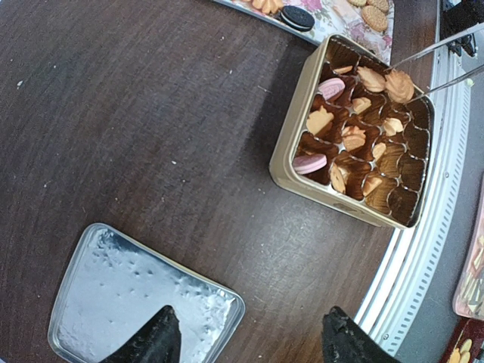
If the black sandwich cookie at (295, 17) should be pushed toward the round tan cookie at (372, 15), do the fingers go on its left or right side in the camera image? left
Which way does the black sandwich cookie at (295, 17) slide in the picture if it's pulled toward the round tan cookie at (372, 15), right or left? right
If I push the flowered tray at (335, 17) from its left side, will it move away from the centre or toward the centre of the photo? away from the centre
